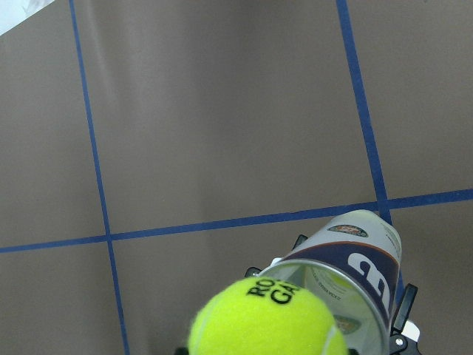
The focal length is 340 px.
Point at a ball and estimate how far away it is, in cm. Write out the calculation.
Location: (261, 316)
Edge pixels: (196, 315), (332, 315)
Size in pixels = 332 - 196 = 136 px
Physical size ≈ 5.2 cm
Depth = focal length · physical size / size in pixels = 340 · 5.2 / 136 = 13.0 cm
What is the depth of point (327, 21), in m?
0.36
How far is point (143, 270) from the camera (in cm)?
50.5
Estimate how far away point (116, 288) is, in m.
0.53
